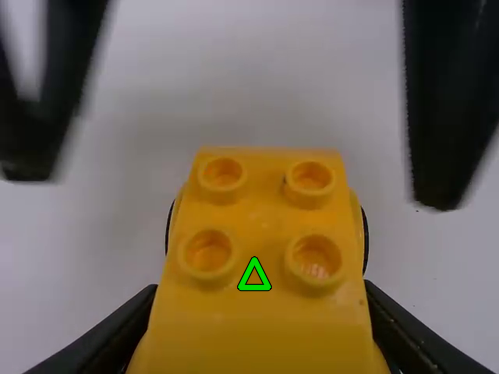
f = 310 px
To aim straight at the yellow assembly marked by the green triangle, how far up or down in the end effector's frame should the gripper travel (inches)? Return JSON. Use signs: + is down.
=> {"down_in": -1.1}
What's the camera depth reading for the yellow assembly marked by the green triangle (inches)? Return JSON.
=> {"answer_in": 2.5}
